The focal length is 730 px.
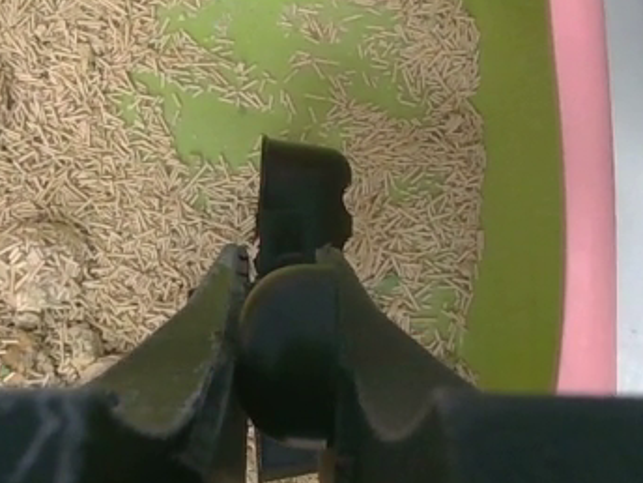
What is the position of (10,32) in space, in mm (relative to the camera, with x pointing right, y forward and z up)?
(-128, 287, 86)

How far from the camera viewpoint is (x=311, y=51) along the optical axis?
309 mm

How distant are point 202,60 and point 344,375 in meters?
0.249

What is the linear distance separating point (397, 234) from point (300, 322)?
0.209m

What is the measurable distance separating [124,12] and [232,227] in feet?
0.340

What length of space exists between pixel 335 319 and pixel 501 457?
7.0 centimetres

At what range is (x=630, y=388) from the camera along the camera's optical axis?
315 millimetres

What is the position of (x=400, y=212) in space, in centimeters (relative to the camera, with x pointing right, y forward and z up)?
(3.3, 30.9, 1.3)

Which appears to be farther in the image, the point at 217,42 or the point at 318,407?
the point at 217,42

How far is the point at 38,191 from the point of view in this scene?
0.976 feet

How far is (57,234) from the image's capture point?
0.943 ft

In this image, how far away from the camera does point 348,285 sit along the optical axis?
0.120 metres

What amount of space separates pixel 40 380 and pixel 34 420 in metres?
0.274

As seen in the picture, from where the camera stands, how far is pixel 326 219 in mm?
203

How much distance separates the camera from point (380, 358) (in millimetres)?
90

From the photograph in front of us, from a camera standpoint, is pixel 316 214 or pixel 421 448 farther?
pixel 316 214

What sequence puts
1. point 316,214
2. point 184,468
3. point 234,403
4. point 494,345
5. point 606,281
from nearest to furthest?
point 184,468 < point 234,403 < point 606,281 < point 316,214 < point 494,345

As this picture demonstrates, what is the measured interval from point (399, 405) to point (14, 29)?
0.897 feet

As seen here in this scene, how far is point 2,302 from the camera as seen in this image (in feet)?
0.950

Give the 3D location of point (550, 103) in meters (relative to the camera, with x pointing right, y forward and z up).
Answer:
(0.056, 0.179, 0.034)

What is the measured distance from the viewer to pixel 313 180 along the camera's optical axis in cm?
20.5

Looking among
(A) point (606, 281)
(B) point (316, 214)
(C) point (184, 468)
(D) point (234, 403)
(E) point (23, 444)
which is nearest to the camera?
(E) point (23, 444)

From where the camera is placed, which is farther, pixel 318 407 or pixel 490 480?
pixel 318 407
